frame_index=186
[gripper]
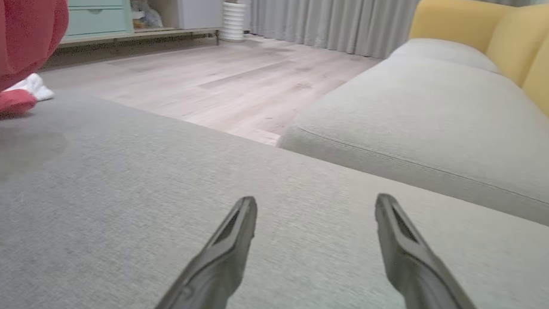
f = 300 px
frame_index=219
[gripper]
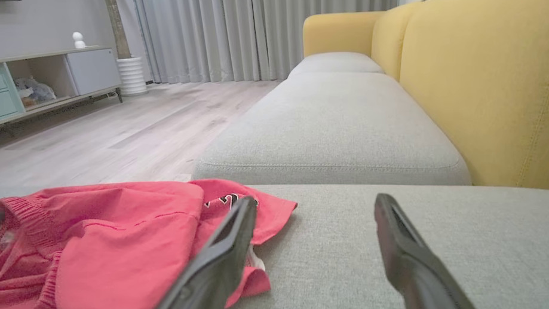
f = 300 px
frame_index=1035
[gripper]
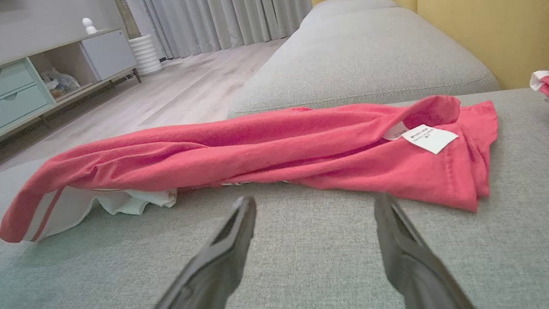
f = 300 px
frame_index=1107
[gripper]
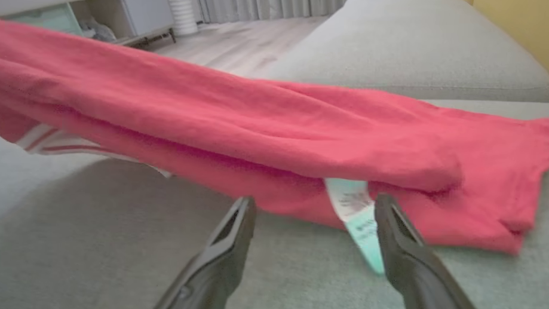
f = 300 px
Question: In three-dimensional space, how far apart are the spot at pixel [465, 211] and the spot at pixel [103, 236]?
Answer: 0.23 m.

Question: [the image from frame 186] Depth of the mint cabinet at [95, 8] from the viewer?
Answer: 1.96 m.

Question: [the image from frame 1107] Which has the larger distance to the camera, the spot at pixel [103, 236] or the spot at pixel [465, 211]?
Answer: The spot at pixel [103, 236].

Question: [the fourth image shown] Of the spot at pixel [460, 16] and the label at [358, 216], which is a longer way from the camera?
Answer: The spot at pixel [460, 16].

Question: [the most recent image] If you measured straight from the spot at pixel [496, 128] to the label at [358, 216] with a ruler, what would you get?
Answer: 0.18 m.

